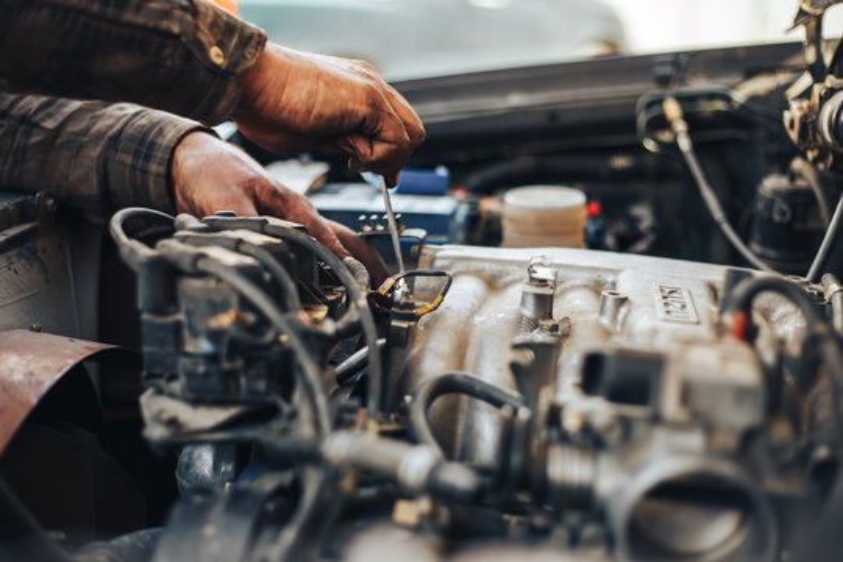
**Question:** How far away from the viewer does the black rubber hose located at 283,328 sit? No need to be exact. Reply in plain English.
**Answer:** The distance from the camera to the black rubber hose located at 283,328 is 70 centimeters.

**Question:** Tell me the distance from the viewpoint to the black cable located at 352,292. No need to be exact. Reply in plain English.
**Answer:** The camera is separated from the black cable located at 352,292 by 77 centimeters.

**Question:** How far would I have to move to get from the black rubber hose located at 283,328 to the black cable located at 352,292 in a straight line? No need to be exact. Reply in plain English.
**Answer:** A string stretched from the black rubber hose located at 283,328 to the black cable located at 352,292 would measure 8 centimeters.

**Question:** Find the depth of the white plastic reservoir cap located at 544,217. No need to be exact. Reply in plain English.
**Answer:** Relative to the camera, the white plastic reservoir cap located at 544,217 sits at a depth of 118 centimeters.

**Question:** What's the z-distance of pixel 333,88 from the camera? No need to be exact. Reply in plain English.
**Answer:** The camera is separated from pixel 333,88 by 91 centimeters.

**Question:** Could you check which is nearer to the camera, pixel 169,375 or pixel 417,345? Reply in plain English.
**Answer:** From the camera's viewpoint, the closer of pixel 169,375 and pixel 417,345 is pixel 169,375.

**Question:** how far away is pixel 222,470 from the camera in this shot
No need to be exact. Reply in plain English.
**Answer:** Pixel 222,470 lies at roughly 85 centimeters from the camera.

